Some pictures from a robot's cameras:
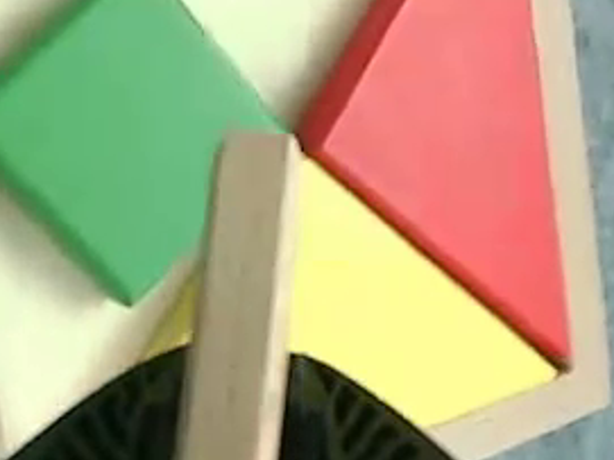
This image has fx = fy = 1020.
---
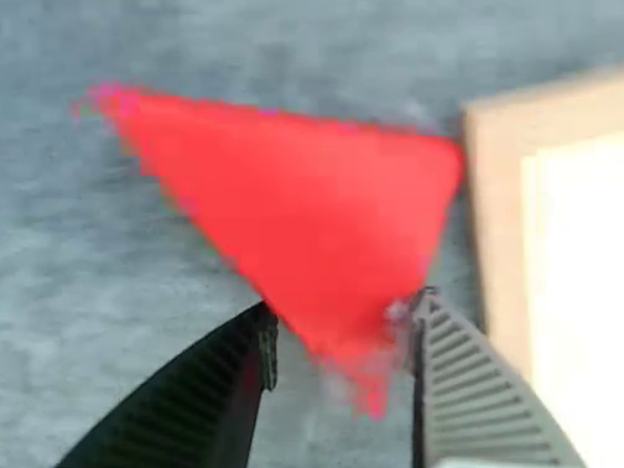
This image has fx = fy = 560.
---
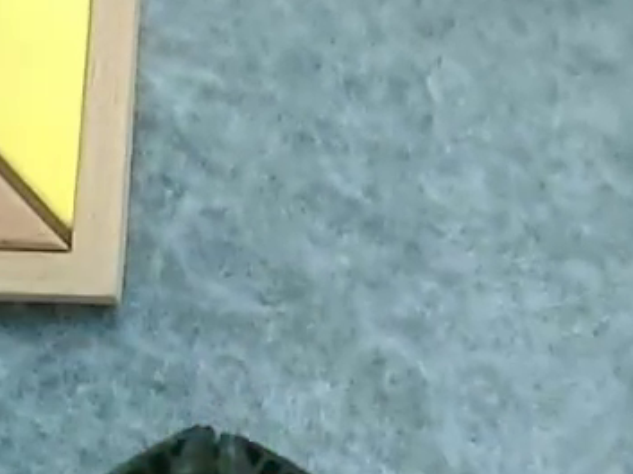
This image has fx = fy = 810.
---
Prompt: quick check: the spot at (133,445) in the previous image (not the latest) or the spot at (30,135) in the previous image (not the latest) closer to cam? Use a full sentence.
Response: Between the spot at (133,445) in the previous image (not the latest) and the spot at (30,135) in the previous image (not the latest), the one more in the foreground is the spot at (133,445) in the previous image (not the latest).

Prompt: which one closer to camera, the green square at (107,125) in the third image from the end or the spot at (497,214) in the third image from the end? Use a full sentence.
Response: Measured from the camera, the closer of the green square at (107,125) in the third image from the end and the spot at (497,214) in the third image from the end is the green square at (107,125) in the third image from the end.

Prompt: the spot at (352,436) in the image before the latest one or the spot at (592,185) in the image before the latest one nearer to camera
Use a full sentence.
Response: From the camera's viewpoint, the closer of the spot at (352,436) in the image before the latest one and the spot at (592,185) in the image before the latest one is the spot at (592,185) in the image before the latest one.

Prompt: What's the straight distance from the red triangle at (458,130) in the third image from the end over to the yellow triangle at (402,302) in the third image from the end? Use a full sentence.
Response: The straight-line distance between the red triangle at (458,130) in the third image from the end and the yellow triangle at (402,302) in the third image from the end is 3.1 cm.

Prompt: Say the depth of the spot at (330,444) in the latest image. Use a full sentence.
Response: The spot at (330,444) in the latest image sits 17.8 cm from the camera.

